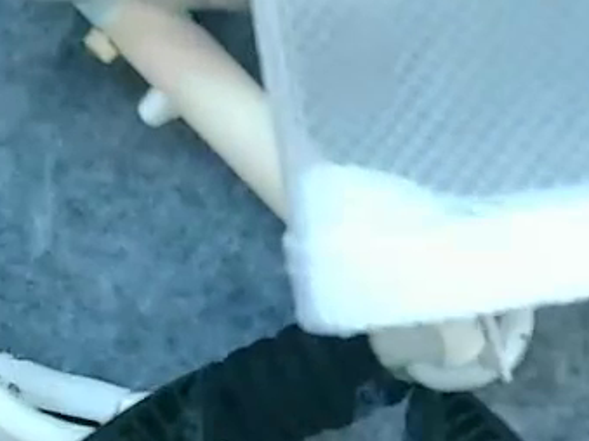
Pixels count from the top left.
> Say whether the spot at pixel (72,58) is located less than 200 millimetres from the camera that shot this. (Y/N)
Y
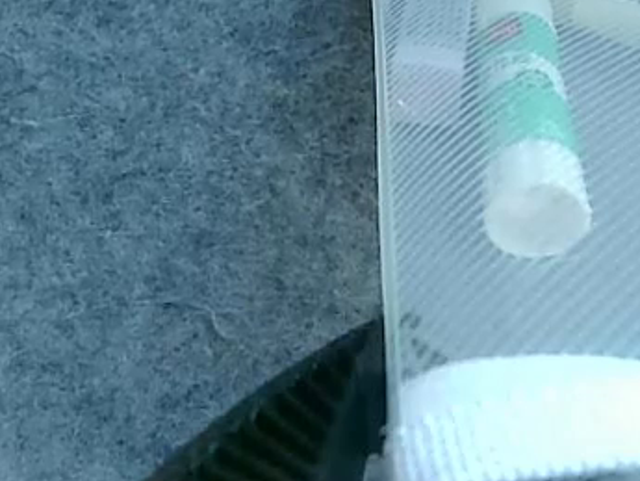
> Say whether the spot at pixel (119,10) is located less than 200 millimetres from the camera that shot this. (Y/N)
N
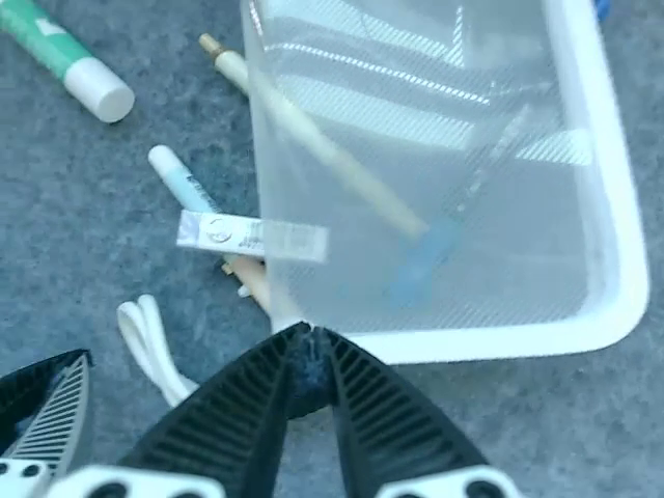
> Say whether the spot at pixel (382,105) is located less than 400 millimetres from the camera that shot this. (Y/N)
Y
